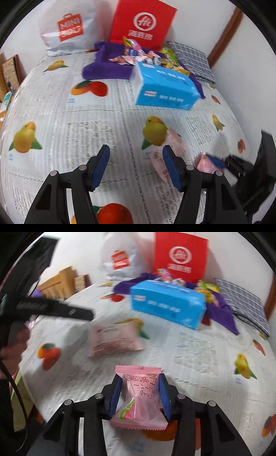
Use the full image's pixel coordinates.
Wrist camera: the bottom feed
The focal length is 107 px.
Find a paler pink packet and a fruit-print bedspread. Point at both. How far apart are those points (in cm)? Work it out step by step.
Paler pink packet: pixel (115, 339), depth ≈ 15.2 cm
Fruit-print bedspread: pixel (198, 352), depth ≈ 15.7 cm
Difference across the image ≈ 13.3 cm
Depth difference = 15.7 - 15.2 = 0.5 cm
Distance = sqrt(difference across the image^2 + depth difference^2) = sqrt(13.3^2 + 0.5^2) = 13.3 cm
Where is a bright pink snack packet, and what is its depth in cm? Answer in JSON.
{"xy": [139, 397], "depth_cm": 8.8}
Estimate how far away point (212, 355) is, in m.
0.15
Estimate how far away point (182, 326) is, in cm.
20.1
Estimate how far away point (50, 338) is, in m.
0.18
